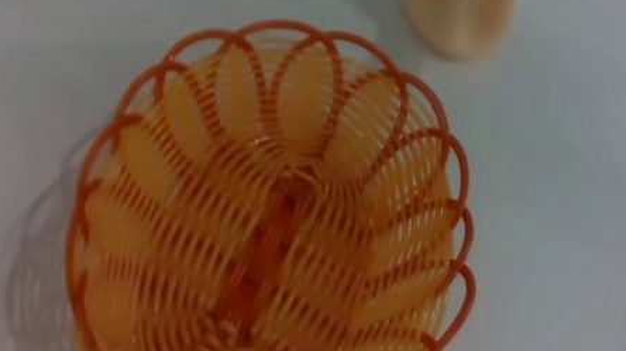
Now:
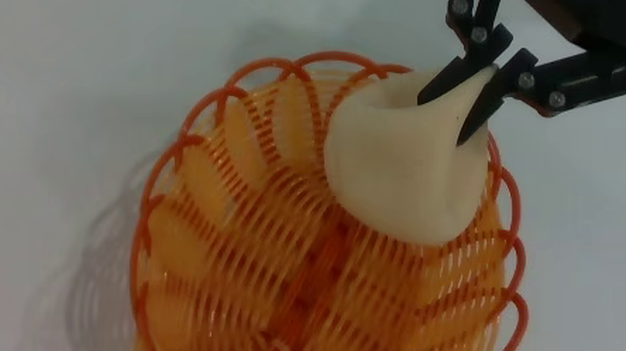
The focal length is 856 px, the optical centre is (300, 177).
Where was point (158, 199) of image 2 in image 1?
[95, 183]
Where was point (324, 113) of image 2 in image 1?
[270, 83]
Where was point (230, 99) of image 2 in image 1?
[169, 74]
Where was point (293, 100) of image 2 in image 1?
[236, 72]
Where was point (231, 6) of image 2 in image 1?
out of view
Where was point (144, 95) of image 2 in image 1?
[82, 67]
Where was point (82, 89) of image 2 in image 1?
[15, 63]
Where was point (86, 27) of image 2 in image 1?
out of view
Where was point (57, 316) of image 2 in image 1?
out of view
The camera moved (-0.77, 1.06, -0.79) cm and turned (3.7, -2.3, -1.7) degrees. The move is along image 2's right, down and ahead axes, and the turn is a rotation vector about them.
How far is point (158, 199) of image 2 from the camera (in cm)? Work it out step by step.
Same point in image 1: (95, 183)
Lens distortion: small
Corrected for the turn = (95, 183) rotated by (-3.7, 2.3, 1.7) degrees = (130, 233)
Parallax in y = 233 - 199 = 34 px
Pixels from centre = 233 - 177 = 56 px
Depth = (focal length · move down - pixels from centre · move ahead) / parallax = (856 · 1.06 - 56 · (-0.79)) / 34 = (907.36 - (-44.24)) / 34 = 951.6 / 34 = 28.0 cm
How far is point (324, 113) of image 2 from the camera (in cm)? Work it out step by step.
Same point in image 1: (270, 83)
Lens distortion: small
Corrected for the turn = (270, 83) rotated by (-3.7, 2.3, 1.7) degrees = (306, 138)
Parallax in y = 138 - 113 = 25 px
Pixels from centre = 138 - 177 = -39 px
Depth = (focal length · move down - pixels from centre · move ahead) / parallax = (856 · 1.06 - (-39) · (-0.79)) / 25 = (907.36 - 30.81) / 25 = 876.55 / 25 = 35.1 cm
